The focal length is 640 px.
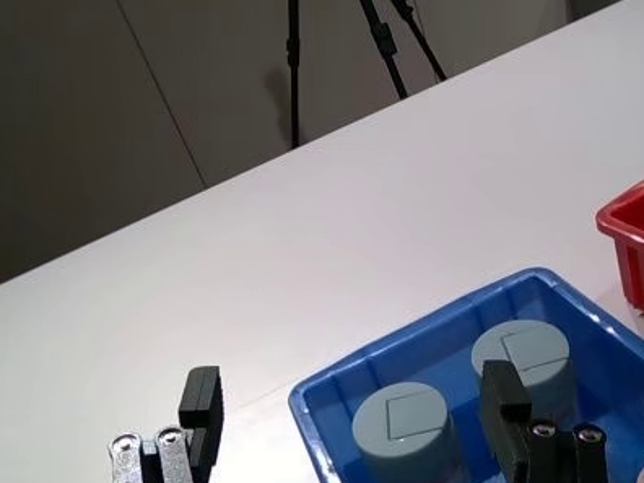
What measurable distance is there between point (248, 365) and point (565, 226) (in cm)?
30.0

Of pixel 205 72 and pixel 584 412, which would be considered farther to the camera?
pixel 205 72

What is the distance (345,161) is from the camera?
854mm

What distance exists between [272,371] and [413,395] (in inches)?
9.17

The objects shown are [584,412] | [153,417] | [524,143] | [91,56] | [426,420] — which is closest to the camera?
[426,420]

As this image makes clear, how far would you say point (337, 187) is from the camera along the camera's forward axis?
79.4 cm

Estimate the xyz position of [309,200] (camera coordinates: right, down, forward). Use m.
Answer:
(-0.015, -0.051, 0.794)

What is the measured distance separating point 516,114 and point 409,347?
49.3 cm

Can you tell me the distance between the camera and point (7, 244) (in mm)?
2588

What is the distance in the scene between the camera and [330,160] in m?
0.879

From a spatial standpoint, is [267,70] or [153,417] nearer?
[153,417]

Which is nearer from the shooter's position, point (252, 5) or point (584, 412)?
point (584, 412)

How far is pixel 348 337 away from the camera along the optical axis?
1.759ft

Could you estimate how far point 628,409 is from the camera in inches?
13.84

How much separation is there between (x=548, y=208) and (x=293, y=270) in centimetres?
25.7

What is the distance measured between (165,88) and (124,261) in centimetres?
198.1

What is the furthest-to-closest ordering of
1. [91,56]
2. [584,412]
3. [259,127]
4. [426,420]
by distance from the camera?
[259,127] > [91,56] > [584,412] > [426,420]

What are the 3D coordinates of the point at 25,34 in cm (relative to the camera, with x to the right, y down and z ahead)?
(-112.3, -78.1, 238.6)

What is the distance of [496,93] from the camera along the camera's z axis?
87.8cm

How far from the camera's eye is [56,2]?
239.5 centimetres

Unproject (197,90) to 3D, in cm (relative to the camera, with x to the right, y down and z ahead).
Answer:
(-53.3, -64.9, 272.7)

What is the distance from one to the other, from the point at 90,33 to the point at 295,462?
242.1 centimetres

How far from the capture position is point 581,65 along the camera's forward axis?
859mm
